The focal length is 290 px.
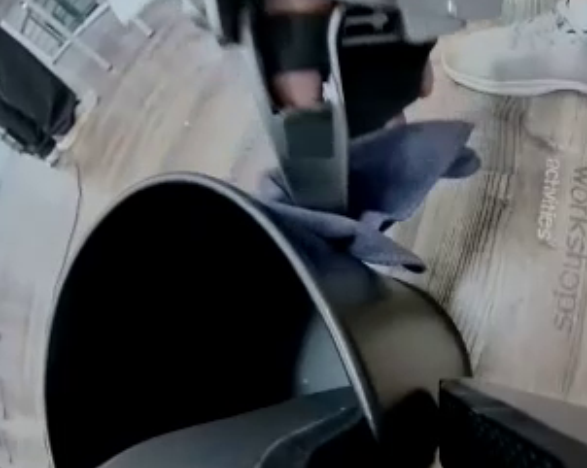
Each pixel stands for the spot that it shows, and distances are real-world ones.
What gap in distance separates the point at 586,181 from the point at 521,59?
0.17m

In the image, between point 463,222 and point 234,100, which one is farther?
point 234,100

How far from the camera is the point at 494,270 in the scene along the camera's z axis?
24.4 cm

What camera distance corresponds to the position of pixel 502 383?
0.21 meters

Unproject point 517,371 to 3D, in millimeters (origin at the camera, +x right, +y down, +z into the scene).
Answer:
(198, 138, 205)

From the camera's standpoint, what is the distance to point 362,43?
5.45 inches

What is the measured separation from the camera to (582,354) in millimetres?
170

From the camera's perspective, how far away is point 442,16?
9.1 cm

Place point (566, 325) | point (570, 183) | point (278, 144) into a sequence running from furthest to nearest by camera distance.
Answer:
point (570, 183)
point (566, 325)
point (278, 144)

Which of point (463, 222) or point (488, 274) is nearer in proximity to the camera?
point (488, 274)

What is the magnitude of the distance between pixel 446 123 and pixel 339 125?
0.08 metres

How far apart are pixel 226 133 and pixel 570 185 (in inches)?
22.24

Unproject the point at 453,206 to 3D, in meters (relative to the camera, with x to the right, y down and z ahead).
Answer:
(0.173, -0.032, 0.290)

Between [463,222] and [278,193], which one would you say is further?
[463,222]

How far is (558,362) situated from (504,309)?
0.08 metres

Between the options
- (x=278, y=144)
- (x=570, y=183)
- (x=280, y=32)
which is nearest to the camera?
(x=280, y=32)

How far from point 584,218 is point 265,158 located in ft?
1.49

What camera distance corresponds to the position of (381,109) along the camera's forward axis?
0.15 metres

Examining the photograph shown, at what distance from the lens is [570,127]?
226 mm

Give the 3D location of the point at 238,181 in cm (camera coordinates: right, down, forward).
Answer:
(-9.1, -8.4, 50.5)

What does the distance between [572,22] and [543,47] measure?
0.05 meters

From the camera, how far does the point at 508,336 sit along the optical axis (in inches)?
8.63

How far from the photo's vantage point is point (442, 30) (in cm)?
9.5
